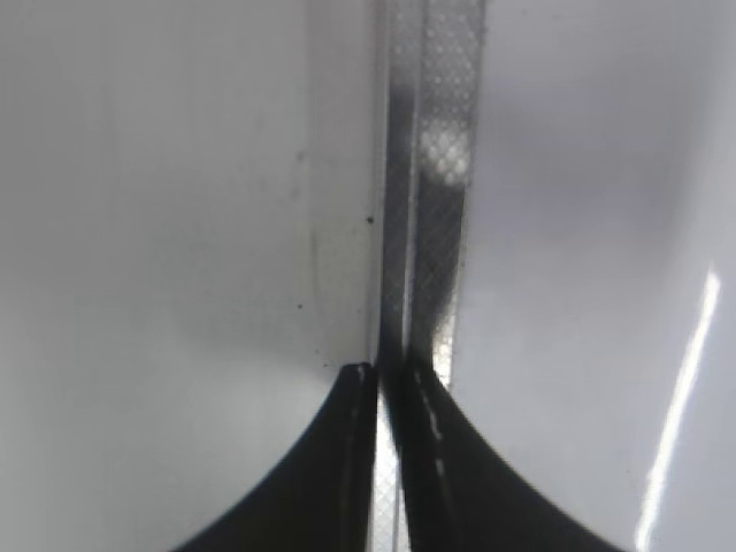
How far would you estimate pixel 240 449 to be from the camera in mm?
129

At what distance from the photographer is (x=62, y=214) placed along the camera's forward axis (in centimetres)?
10.6

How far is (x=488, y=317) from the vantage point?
11.7cm

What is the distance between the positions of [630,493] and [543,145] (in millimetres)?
90

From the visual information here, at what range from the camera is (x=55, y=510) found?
0.437 ft

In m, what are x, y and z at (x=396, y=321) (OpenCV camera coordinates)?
(0.006, 0.013, 0.116)

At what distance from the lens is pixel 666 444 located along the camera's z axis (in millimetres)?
132

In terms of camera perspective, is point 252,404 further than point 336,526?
Yes

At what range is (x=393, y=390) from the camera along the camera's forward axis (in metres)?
0.123

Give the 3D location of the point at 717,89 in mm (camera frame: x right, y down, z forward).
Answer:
(62, -30, 102)

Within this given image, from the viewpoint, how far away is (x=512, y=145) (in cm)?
10.4

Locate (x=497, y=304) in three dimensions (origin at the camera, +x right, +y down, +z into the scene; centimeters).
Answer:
(2.6, 1.0, 11.6)

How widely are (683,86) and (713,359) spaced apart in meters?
0.060

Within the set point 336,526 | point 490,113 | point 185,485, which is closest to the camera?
point 336,526

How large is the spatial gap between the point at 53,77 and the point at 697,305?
13.0 cm

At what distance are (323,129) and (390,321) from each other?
41 mm

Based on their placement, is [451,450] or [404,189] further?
[404,189]

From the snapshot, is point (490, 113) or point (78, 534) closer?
point (490, 113)

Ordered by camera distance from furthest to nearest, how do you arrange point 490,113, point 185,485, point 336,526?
point 185,485
point 490,113
point 336,526

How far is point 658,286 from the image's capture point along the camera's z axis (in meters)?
0.116

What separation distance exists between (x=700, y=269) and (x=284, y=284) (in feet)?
0.276

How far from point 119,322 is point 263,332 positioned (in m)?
0.029

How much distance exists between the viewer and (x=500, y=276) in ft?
0.372
